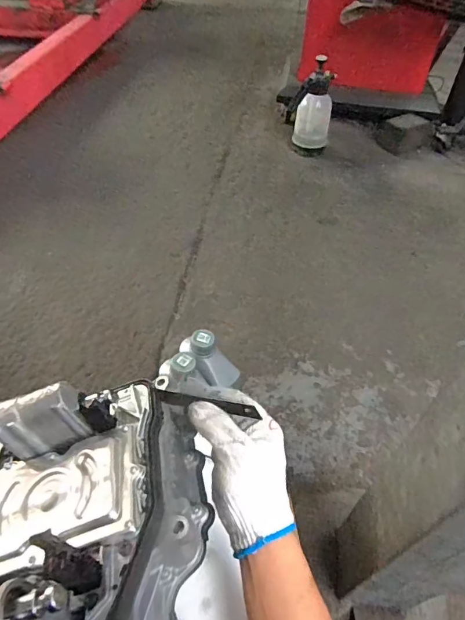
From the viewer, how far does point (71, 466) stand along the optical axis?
34.1 centimetres

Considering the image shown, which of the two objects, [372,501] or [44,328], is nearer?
[372,501]

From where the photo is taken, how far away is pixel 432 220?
144.0 cm

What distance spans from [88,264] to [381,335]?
79.2 centimetres

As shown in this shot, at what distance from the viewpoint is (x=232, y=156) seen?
167.9 centimetres

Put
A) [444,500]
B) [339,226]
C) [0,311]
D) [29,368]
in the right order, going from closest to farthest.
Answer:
[444,500]
[29,368]
[0,311]
[339,226]

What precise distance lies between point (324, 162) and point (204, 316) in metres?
0.96

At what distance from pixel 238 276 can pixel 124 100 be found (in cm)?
131.1

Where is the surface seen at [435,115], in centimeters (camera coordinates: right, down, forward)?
(84.1, -80.5, 179.2)

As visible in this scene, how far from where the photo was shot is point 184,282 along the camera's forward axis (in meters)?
1.15

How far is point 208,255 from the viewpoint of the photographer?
124.3 cm

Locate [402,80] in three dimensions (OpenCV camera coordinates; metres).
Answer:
(0.678, -0.916, 1.730)

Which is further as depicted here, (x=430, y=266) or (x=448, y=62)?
(x=448, y=62)

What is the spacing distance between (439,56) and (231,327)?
5.256ft

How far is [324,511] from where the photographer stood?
761mm

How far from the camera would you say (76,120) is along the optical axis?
1.81 m

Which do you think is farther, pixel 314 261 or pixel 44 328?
pixel 314 261

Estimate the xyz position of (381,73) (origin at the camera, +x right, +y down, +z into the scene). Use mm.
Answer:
(588, -936, 1710)

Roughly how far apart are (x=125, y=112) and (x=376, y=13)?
1073mm

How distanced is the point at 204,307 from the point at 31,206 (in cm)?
69.8

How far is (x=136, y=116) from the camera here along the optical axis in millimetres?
1899

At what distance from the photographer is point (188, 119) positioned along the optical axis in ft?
6.26

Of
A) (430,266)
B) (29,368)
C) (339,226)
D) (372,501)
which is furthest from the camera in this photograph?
(339,226)
